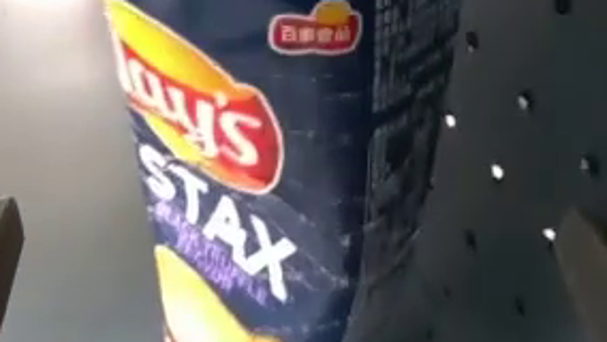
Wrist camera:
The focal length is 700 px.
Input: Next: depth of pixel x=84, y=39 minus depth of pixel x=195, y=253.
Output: By about 10.7 inches.
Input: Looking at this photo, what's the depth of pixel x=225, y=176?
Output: Estimated at 5.3 inches.
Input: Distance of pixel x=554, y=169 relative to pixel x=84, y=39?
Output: About 13.3 inches, straight-line.
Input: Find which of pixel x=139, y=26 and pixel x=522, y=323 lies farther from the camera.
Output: Pixel x=522, y=323 is further away.
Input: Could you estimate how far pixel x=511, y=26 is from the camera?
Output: Roughly 6.6 inches.
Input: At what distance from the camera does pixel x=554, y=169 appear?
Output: It's about 6.5 inches away.
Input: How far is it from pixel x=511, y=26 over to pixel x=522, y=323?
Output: About 3.1 inches, straight-line.
